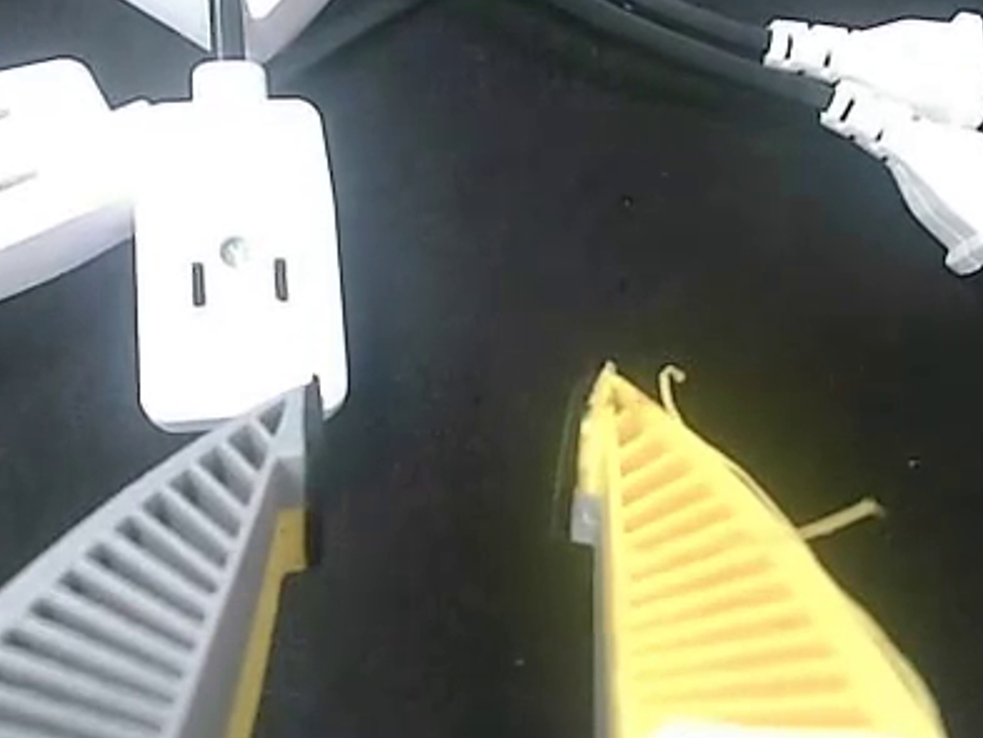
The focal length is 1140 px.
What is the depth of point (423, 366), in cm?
18.4
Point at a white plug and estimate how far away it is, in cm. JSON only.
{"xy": [241, 296], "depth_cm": 16.3}
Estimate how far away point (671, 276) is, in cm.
19.5
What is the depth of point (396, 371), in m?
0.184
